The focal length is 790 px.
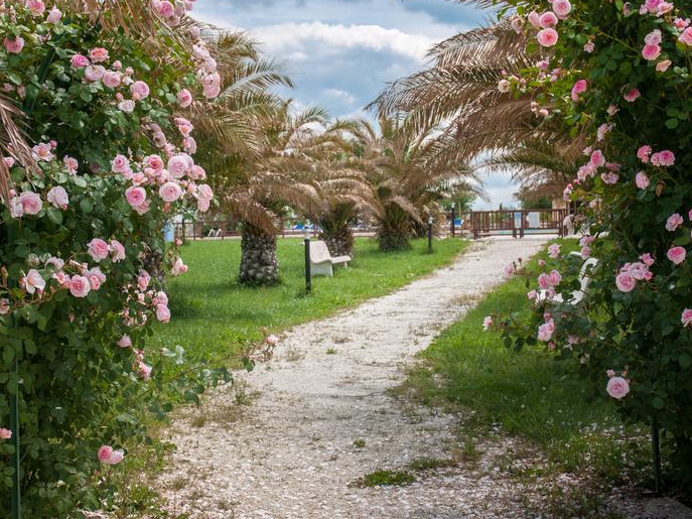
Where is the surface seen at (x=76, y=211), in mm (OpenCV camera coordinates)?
(-1109, -199, 3251)

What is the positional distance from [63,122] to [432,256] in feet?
63.8

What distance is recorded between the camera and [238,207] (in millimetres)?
13578

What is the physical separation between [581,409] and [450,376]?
167 cm

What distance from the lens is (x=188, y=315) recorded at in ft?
37.7

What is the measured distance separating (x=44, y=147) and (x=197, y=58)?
38.8 inches

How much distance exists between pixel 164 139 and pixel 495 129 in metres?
6.12

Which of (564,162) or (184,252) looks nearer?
(564,162)

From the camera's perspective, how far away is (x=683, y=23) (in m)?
3.39

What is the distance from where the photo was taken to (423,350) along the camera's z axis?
876 cm

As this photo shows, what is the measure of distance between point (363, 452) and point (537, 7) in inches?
121

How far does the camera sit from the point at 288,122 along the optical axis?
1704cm

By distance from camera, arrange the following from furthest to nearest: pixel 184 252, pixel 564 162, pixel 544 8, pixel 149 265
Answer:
pixel 184 252
pixel 564 162
pixel 149 265
pixel 544 8

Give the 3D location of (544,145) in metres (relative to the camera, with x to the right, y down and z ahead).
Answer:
(2.63, -1.51, 10.40)

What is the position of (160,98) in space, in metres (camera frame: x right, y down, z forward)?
(-0.90, -0.78, 3.82)

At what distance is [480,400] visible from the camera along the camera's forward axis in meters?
6.41

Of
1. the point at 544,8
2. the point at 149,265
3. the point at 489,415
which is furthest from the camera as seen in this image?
the point at 149,265

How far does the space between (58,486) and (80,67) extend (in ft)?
5.93

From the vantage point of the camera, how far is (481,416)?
5.99 metres

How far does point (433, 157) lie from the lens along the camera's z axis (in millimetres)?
10004

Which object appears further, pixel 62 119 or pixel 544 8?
pixel 544 8

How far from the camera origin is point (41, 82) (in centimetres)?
338

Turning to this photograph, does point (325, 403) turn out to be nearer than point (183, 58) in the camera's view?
No
